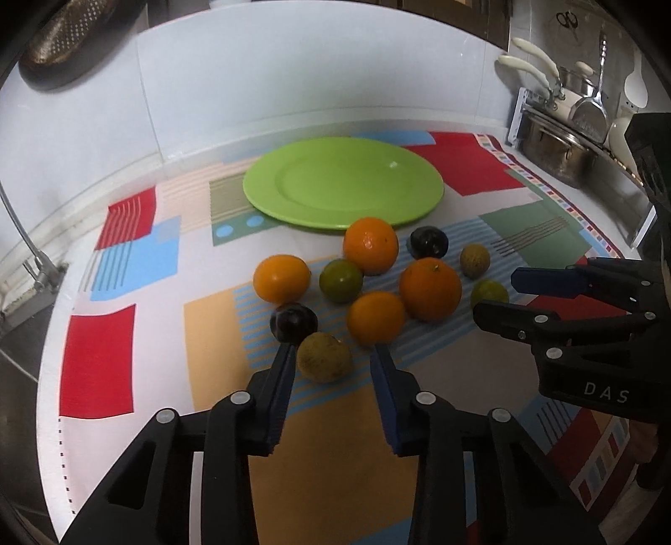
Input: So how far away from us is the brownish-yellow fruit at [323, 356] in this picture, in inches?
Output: It's roughly 5.0 in from the lens.
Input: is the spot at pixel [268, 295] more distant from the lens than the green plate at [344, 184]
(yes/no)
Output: no
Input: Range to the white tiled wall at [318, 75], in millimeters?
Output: I'd say 275 mm.
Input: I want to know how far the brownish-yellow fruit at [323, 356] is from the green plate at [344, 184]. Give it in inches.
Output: Best guess: 8.1 in.
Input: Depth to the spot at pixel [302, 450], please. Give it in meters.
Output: 0.114 m or so.
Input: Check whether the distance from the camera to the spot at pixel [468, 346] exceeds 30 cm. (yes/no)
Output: no
